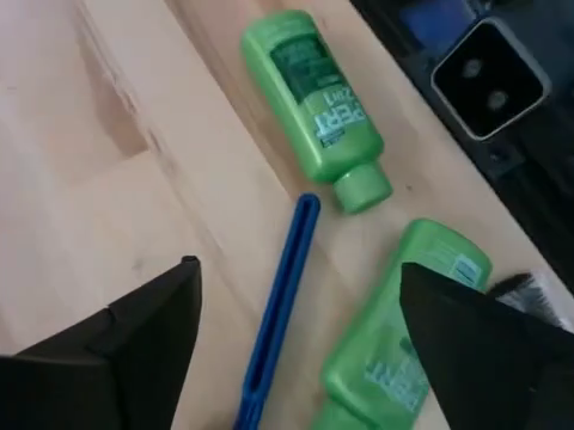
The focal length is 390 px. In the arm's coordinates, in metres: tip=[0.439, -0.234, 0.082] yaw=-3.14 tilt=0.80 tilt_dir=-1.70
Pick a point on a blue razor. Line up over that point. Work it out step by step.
Blue razor: at (279, 299)
Going straight down, the gripper lands at: (277, 319)
Offset right in the picture ≈ 0.001 m
Offset up in the picture ≈ 0.009 m
Picture right, in the arm's axes = (cos(yaw), sin(yaw)) = (cos(-3.14), sin(-3.14)) = (-1.000, -0.002)
Picture up, in the arm's axes = (-sin(yaw), cos(yaw)) = (0.002, -1.000)
Move = offset right * picture right + offset up * picture up = 0.001 * (-1.000, -0.002) + 0.009 * (0.002, -1.000) = (-0.001, -0.009) m
New position = tip + move = (0.439, -0.234) + (-0.001, -0.009) = (0.438, -0.243) m
Length of the move = sqrt((-0.001)^2 + (-0.009)^2) = 0.009 m
Lined up to begin with (within 0.02 m)? 0.009 < 0.02, so yes
